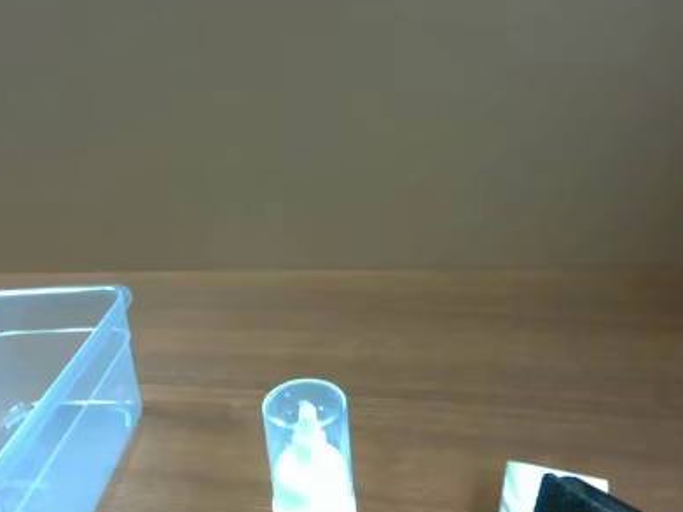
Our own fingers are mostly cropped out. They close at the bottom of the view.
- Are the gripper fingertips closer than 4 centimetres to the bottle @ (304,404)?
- Nope
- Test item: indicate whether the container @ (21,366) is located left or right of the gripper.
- Left
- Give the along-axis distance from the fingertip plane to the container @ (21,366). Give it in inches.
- 12 inches
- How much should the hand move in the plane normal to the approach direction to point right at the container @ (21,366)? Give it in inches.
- Left: 8 inches and down: 6 inches
